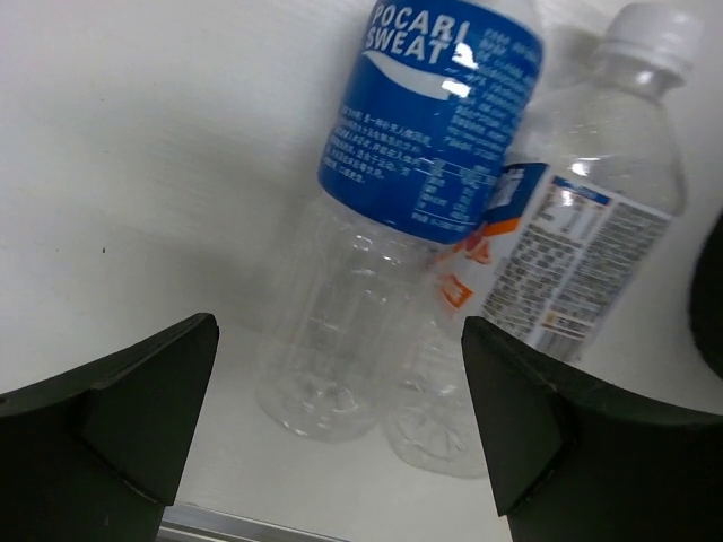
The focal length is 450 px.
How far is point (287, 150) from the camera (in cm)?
19.5
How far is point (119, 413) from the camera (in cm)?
9.1
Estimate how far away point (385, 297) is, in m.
0.23
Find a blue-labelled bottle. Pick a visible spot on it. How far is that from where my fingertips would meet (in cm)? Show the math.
Where the fingertips would meet: pixel (336, 325), depth ≈ 14.9 cm
Blue-labelled bottle: pixel (441, 89), depth ≈ 13.0 cm
Ahead = object depth − fingertip depth = 13.0 − 14.9 = -1.9 cm
Right of the fingertips ≈ 3.1 cm
Down from the fingertips ≈ -7.1 cm
Straight-line distance = √(ahead² + right² + down²) = √((-1.9)² + 3.1² + (-7.1)²) = 8.0 cm
